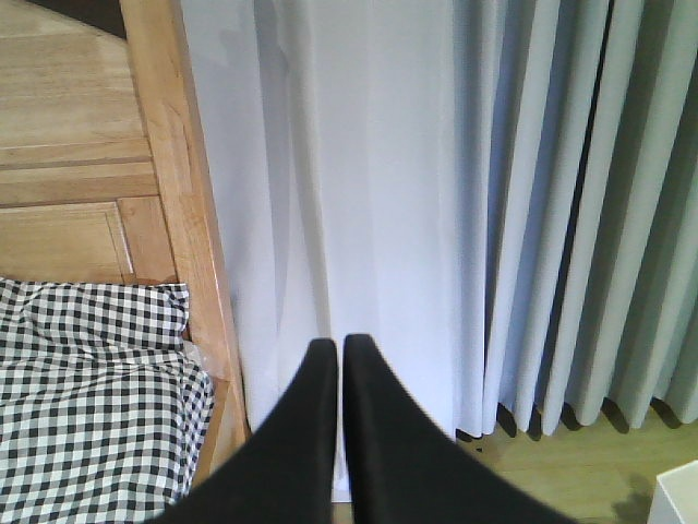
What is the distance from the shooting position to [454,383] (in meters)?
1.039

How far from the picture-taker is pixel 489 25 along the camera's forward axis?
87.2 cm

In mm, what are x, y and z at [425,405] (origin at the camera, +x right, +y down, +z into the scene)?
(170, 320, 1043)

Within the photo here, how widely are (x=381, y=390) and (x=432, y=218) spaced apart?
2.781 ft

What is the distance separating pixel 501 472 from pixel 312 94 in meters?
0.948

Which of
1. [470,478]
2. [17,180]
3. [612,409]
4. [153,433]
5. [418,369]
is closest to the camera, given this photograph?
[470,478]

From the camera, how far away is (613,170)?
107.2 centimetres

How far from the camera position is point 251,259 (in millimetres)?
957

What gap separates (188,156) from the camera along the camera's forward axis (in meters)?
0.764

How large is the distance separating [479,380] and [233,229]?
25.47 inches

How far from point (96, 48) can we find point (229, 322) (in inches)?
18.15

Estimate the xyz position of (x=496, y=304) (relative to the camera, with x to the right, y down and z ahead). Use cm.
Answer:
(32.8, 13.3, 111.6)

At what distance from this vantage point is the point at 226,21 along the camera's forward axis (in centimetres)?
83.0

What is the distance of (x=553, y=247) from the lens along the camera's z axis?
1070 mm

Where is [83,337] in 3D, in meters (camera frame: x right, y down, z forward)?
(-0.374, 0.145, 0.801)

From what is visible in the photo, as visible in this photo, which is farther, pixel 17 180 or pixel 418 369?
pixel 418 369

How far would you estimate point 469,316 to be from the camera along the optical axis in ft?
3.692

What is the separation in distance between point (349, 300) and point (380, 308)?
73 millimetres

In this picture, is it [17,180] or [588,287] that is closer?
[17,180]

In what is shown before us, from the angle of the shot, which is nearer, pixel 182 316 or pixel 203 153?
pixel 203 153

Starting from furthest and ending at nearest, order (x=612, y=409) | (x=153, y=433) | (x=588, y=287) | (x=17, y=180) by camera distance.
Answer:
(x=612, y=409) → (x=588, y=287) → (x=17, y=180) → (x=153, y=433)

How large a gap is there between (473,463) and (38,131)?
825 mm

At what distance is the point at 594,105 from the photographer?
0.954m
